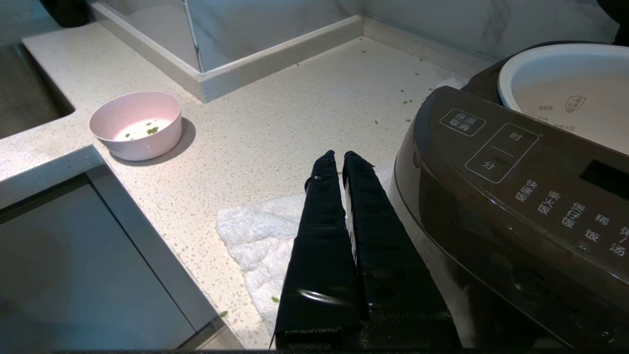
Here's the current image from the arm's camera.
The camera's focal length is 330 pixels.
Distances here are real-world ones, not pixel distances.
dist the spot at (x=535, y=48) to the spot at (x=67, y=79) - 0.717 metres
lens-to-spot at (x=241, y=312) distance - 0.305 metres
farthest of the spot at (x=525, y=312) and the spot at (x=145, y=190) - The spot at (x=145, y=190)
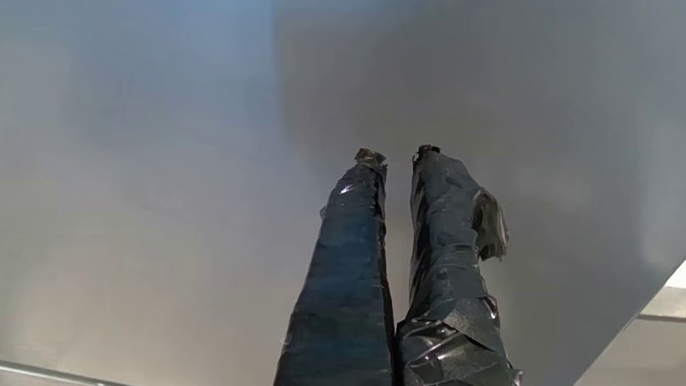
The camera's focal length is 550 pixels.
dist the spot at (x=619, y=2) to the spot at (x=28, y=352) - 0.342 metres
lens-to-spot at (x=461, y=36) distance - 0.138 metres
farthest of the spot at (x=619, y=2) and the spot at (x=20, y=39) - The spot at (x=20, y=39)
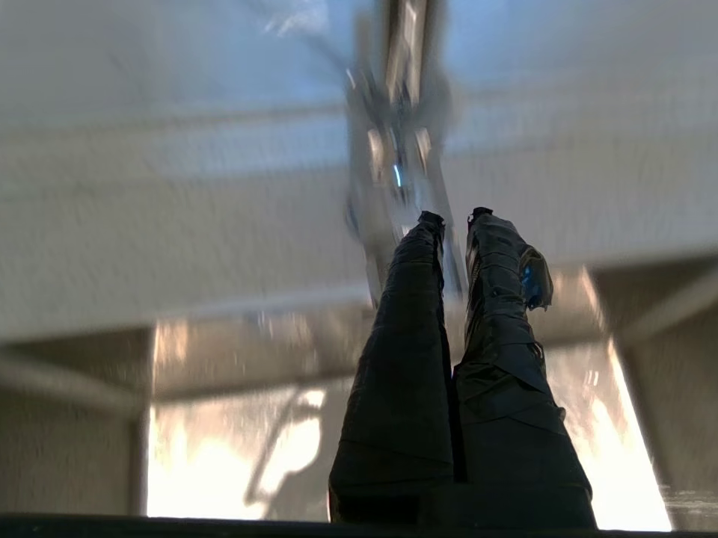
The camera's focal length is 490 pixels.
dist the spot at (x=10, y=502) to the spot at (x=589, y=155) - 0.411 metres
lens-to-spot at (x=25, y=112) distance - 0.266 metres
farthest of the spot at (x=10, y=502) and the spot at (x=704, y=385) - The spot at (x=704, y=385)
